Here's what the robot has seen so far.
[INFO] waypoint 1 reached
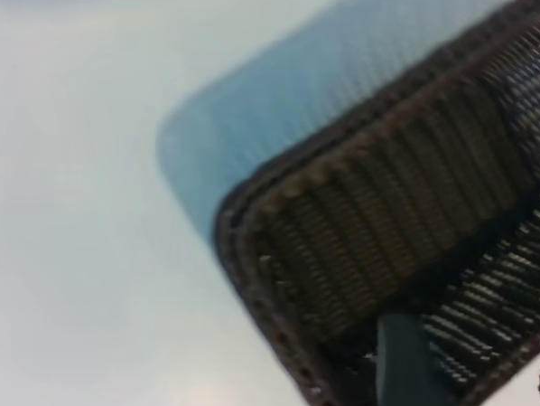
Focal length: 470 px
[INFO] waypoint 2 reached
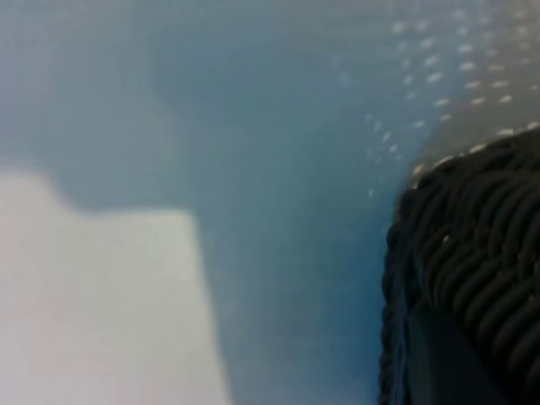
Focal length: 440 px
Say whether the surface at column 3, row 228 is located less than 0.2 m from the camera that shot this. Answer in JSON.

{"estimate": true}

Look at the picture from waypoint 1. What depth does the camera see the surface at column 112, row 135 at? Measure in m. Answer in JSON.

{"estimate_m": 0.341}

